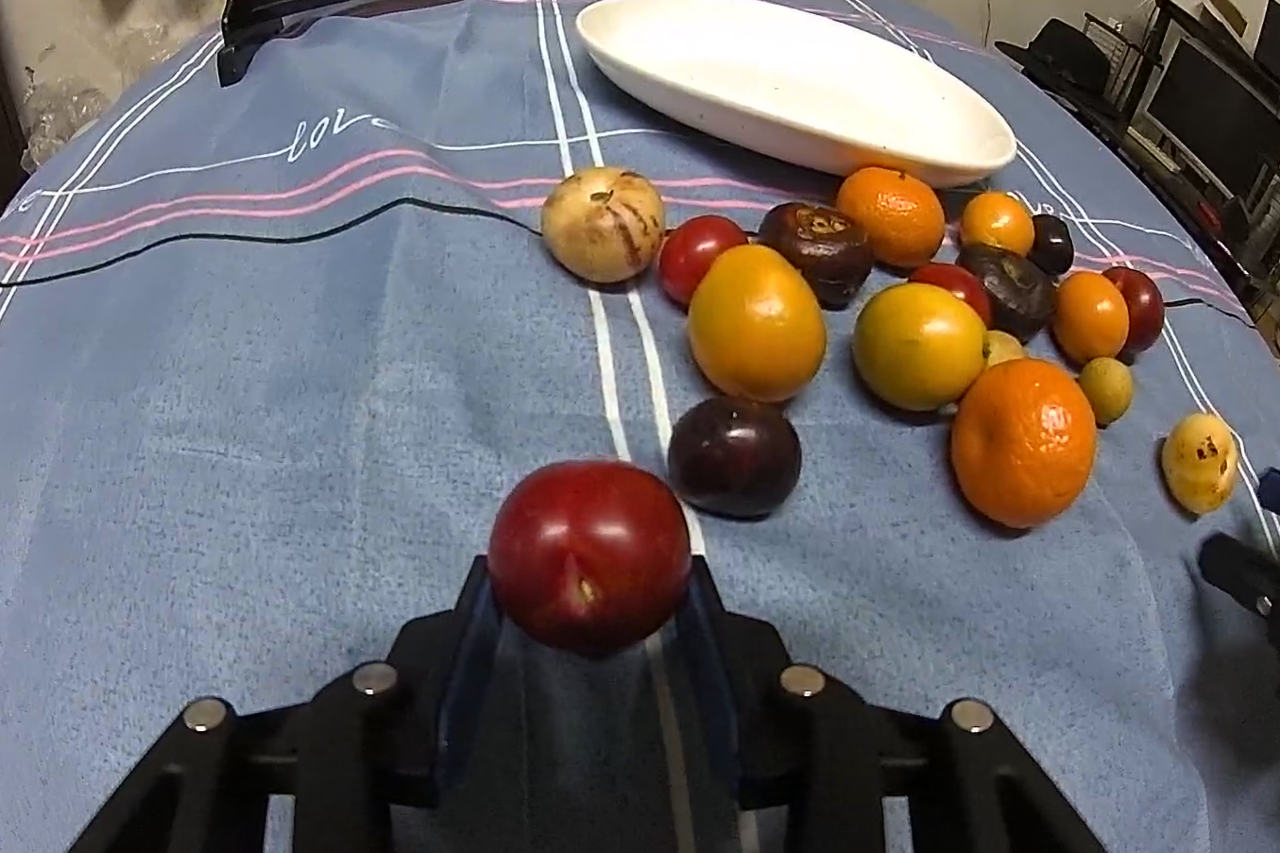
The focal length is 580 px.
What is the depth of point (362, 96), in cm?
26.8
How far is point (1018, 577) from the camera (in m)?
0.124
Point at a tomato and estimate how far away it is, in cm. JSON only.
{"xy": [589, 554], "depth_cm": 9.4}
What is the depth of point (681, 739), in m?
0.106
